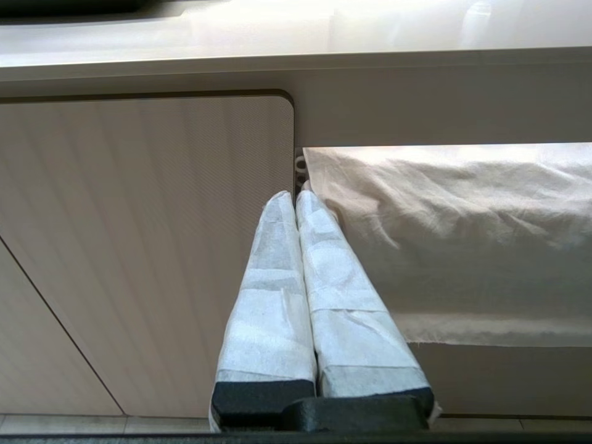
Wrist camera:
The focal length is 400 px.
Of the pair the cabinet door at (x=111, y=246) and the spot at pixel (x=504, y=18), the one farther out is the cabinet door at (x=111, y=246).
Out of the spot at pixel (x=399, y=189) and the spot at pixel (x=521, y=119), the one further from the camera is the spot at pixel (x=399, y=189).
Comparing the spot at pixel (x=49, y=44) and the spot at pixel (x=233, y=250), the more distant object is the spot at pixel (x=233, y=250).
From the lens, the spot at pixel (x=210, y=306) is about 63.4 centimetres away.
